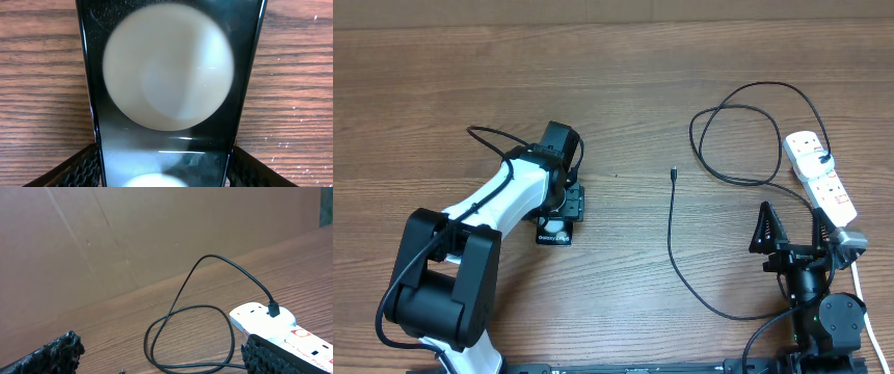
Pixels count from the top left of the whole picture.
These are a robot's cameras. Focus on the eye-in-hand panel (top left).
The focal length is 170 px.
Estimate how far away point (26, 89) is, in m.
0.09
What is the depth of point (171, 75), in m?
0.07
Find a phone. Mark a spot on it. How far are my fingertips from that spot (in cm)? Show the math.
Where the fingertips would meet: pixel (165, 153), depth: about 9.5 cm
Phone: pixel (167, 78), depth: about 7.4 cm
Ahead = object depth - fingertip depth = 7.4 - 9.5 = -2.1 cm
Right of the fingertips: about 0.1 cm
Down from the fingertips: about -4.1 cm
Total distance = sqrt(ahead^2 + right^2 + down^2) = sqrt((-2.1)^2 + 0.1^2 + (-4.1)^2) = 4.6 cm
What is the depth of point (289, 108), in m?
0.09
